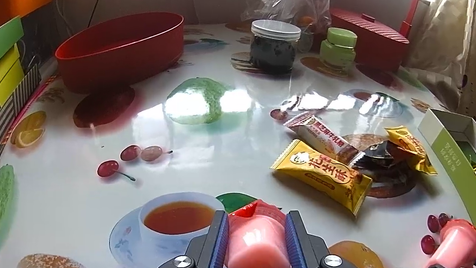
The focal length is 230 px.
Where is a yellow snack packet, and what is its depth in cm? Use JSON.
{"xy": [344, 184], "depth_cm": 16.0}
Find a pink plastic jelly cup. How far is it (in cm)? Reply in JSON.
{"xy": [259, 267], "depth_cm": 9.5}
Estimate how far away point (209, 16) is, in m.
0.452
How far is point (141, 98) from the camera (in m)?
0.236
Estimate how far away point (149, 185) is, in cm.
16.4
